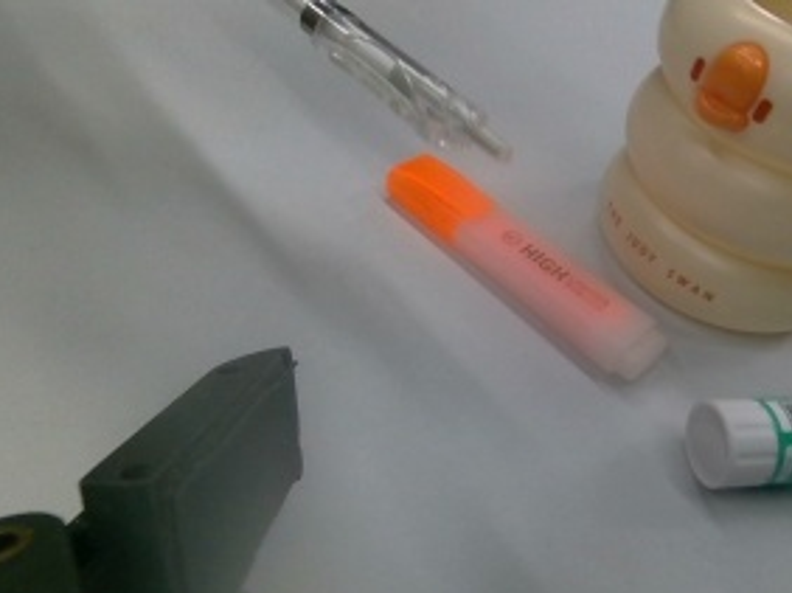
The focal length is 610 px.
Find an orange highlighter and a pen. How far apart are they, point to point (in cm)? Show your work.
Orange highlighter: at (588, 316), depth ≈ 19.7 cm
Pen: at (425, 102), depth ≈ 15.5 cm
Offset across the image ≈ 7.1 cm
Depth offset = 19.7 - 15.5 = 4.2 cm
Straight-line distance = sqrt(offset across the image^2 + depth offset^2) = sqrt(7.1^2 + 4.2^2) = 8.2 cm
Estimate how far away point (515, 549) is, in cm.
15.9
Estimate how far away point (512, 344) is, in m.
0.20
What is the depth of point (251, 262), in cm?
20.7
